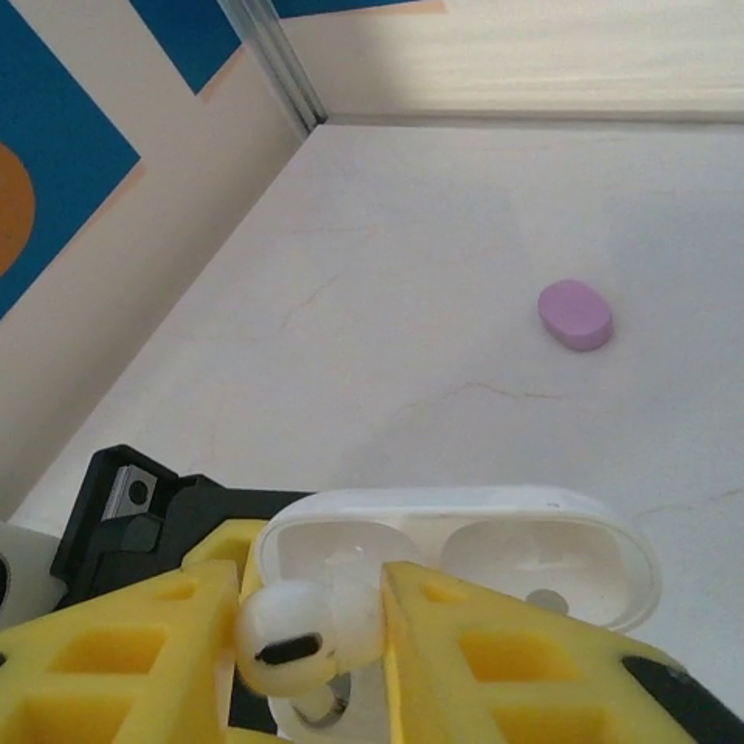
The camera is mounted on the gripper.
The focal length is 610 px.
Measured along its longest side, the earbud is about 2 cm.
The estimated depth of the earbud from the camera is 8 cm.
